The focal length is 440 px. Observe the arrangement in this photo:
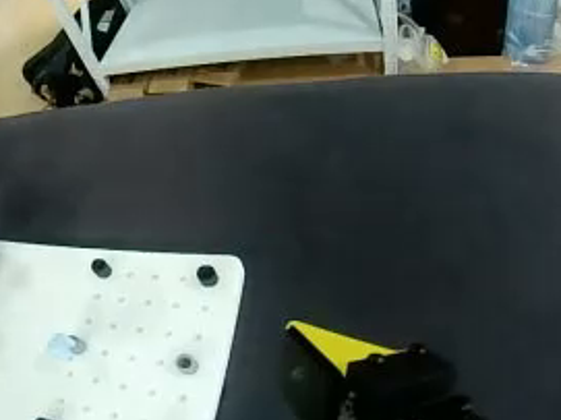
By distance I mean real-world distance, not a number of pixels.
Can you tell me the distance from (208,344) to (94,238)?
135mm

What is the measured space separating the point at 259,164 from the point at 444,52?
1337 mm

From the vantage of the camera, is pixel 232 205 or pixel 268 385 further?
pixel 232 205

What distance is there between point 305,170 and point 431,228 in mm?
108

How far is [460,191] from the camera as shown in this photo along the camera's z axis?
0.311 metres

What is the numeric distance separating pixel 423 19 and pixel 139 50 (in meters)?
1.095

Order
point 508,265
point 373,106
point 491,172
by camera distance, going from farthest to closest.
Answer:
point 373,106 > point 491,172 > point 508,265

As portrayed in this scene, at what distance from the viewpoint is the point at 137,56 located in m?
1.532

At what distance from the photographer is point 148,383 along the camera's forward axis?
24.9 cm

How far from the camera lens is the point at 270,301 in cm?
28.2

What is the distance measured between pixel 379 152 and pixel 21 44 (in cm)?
260.4

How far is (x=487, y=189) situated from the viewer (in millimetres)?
309

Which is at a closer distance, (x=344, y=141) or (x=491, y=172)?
(x=491, y=172)

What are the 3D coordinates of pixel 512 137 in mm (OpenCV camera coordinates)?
(203, -54, 332)

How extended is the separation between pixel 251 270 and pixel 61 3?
56.67 inches

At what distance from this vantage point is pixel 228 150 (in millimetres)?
363

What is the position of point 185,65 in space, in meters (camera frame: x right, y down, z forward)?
(-0.333, -0.532, 1.518)

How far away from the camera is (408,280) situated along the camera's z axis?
10.96 inches

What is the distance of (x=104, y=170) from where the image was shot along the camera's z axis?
36.9 centimetres

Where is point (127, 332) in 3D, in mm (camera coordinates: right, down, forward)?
(-98, 83, 271)

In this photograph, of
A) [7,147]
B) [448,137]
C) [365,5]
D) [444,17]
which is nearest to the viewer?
[448,137]

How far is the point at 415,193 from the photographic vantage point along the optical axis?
0.316m

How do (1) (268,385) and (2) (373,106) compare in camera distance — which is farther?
(2) (373,106)
